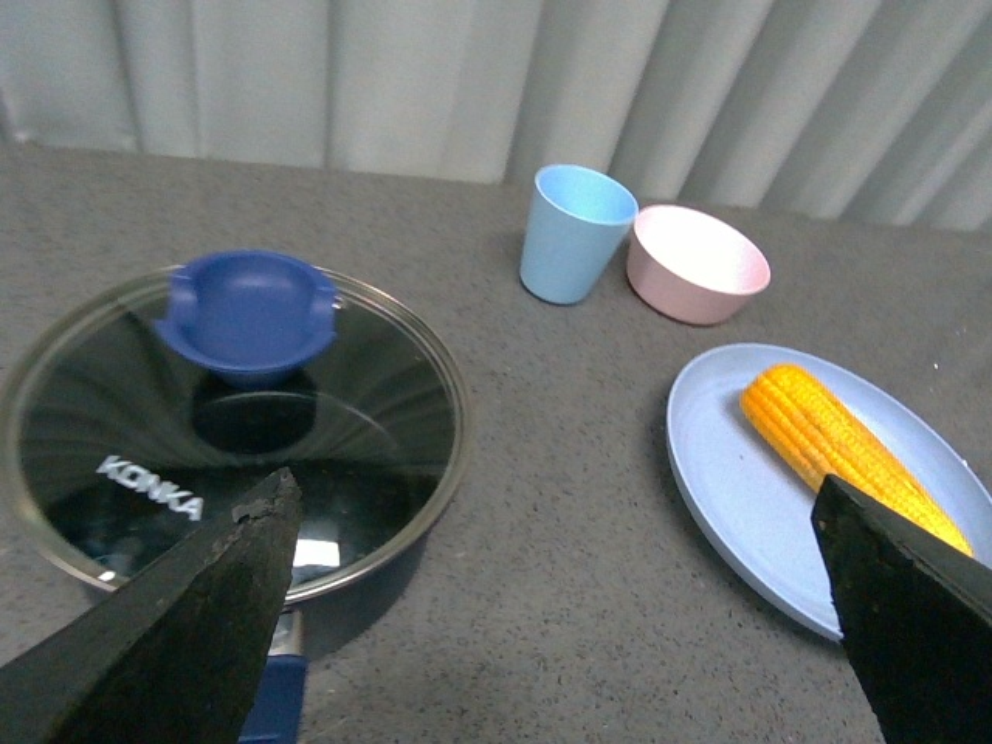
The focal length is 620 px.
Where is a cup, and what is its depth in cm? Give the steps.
Location: (563, 254)
Edges: (536, 294), (597, 172)
Span in the image = √((597 − 536)² + (294 − 172)²) = 136 px
Actual span ≈ 10.4 cm
Distance from the camera = focal length × actual span / span in the image = 620 × 10.4 / 136 = 47.4 cm
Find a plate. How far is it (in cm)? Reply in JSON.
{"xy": [746, 496], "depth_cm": 37.8}
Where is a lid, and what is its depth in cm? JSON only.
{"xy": [202, 434], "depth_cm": 22.2}
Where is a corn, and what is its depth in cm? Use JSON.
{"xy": [786, 403], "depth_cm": 38.0}
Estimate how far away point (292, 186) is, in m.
0.51
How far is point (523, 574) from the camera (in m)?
0.31
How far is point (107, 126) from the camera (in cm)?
47.1
